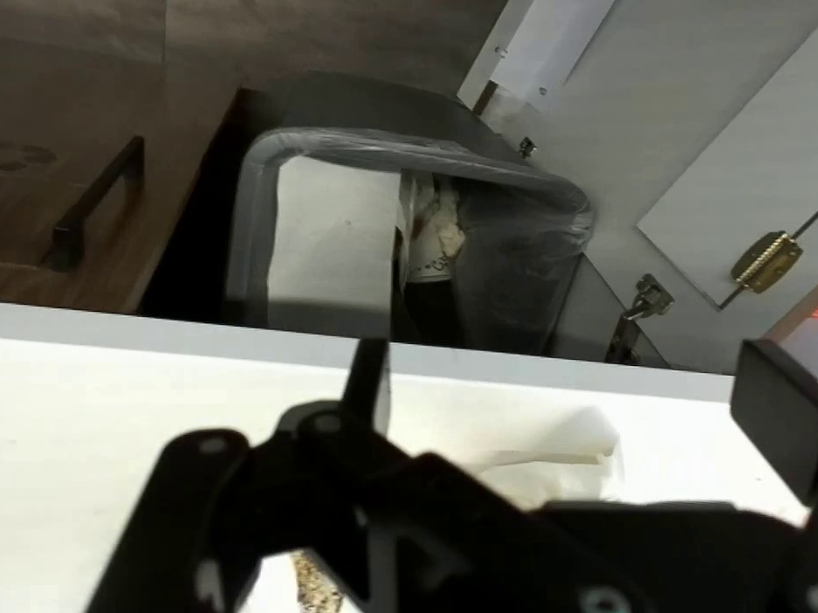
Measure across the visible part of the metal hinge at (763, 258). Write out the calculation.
True size ≈ 3.6 cm
Endpoints: (751, 246), (782, 277)
Apparent size = √((782 - 751)² + (277 - 246)²) = 44 px
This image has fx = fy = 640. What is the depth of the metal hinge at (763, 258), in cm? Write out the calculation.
Distance = focal length · true size / apparent size = 640 · 3.6 / 44 = 52.4 cm
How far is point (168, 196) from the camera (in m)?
0.620
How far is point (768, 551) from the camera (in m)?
0.086
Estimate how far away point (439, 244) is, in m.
0.923
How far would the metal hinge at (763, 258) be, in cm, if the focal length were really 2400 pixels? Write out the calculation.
Distance = focal length · true size / apparent size = 2400 · 3.6 / 44 = 196.4 cm
